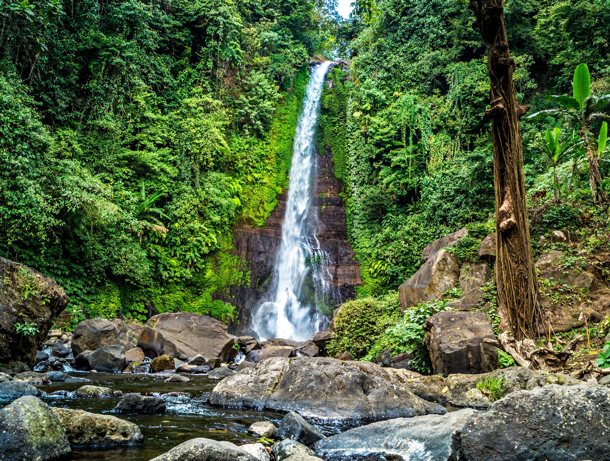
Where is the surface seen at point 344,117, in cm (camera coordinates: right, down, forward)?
(226, -651, 2316)

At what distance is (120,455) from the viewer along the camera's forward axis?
11.7 feet

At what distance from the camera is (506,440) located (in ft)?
9.87

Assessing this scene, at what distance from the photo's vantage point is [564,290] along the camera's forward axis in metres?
8.45

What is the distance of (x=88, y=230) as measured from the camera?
42.4 feet

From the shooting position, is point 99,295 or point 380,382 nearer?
point 380,382

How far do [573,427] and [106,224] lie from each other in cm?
1293

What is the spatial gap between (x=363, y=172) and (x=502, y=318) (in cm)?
1379

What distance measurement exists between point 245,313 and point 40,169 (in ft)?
29.8

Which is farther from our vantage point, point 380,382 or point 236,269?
point 236,269

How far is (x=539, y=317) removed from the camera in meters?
7.34

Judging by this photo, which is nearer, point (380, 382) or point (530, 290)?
point (380, 382)

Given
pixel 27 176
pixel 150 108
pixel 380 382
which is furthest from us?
pixel 150 108

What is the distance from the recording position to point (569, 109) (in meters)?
12.1

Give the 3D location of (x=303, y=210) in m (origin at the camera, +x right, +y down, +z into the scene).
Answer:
(-0.09, -1.01, 20.14)

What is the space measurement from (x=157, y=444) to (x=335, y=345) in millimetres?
8271

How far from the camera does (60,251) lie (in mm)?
12586

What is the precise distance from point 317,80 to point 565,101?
52.8 feet

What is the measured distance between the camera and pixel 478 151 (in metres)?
14.4

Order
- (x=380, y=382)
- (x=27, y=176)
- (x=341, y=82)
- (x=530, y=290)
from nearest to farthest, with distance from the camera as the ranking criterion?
1. (x=380, y=382)
2. (x=530, y=290)
3. (x=27, y=176)
4. (x=341, y=82)

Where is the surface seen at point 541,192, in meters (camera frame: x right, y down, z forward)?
(6.84, -1.09, 11.64)

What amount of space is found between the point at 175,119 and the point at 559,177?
14811 millimetres

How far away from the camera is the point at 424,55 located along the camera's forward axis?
19.4 metres
